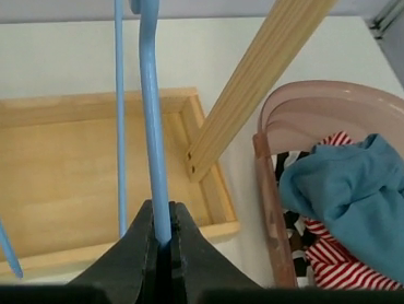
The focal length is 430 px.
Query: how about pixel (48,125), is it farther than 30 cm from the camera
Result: yes
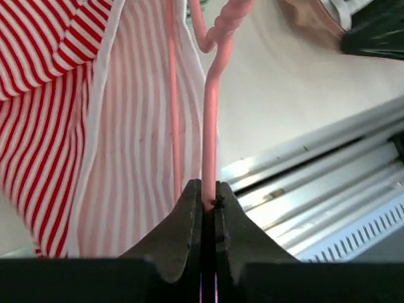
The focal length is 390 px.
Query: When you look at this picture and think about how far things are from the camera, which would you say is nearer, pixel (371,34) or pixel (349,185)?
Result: pixel (371,34)
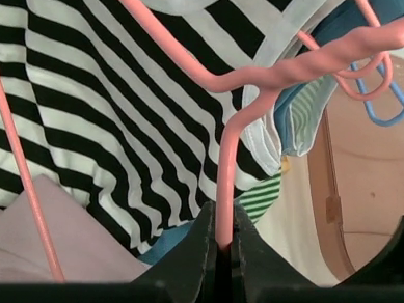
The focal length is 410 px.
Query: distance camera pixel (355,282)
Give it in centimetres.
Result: roughly 35.0 cm
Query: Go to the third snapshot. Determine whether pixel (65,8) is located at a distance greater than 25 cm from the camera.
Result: yes
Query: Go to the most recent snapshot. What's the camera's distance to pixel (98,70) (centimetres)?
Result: roughly 39.7 cm
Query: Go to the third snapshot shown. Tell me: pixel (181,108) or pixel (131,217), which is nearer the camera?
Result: pixel (181,108)
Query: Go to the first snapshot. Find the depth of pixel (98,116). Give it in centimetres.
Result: roughly 63.7 cm
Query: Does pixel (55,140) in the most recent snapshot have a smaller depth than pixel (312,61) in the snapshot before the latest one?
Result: yes
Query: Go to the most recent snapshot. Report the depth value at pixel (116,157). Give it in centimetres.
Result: roughly 45.4 cm
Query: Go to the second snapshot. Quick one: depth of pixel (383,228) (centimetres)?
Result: roughly 52.5 cm
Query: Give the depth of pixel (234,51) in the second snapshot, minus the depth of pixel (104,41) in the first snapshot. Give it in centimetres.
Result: -23.3 cm
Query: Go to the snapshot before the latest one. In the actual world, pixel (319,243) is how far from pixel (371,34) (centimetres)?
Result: roughly 33.4 cm
